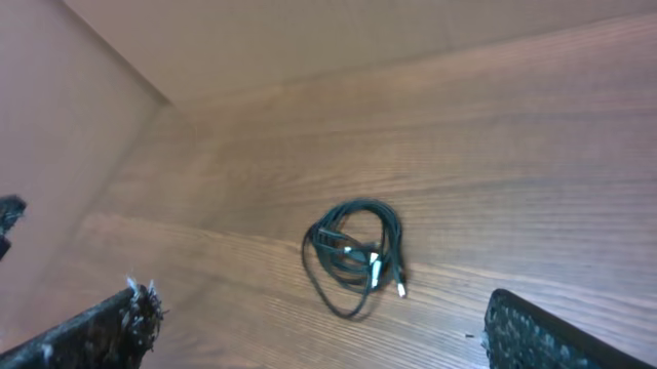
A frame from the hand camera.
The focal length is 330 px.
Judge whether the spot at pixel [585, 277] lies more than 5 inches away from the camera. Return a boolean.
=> True
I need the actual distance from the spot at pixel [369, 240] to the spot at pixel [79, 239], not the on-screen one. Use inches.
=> Close to 30.5 inches.
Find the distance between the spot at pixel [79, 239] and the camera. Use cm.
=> Roughly 82.1 centimetres from the viewpoint.
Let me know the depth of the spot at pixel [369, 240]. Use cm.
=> Its depth is about 43.8 centimetres.
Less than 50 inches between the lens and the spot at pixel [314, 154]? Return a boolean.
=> True
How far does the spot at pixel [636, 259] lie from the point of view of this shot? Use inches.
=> I'd say 11.8 inches.
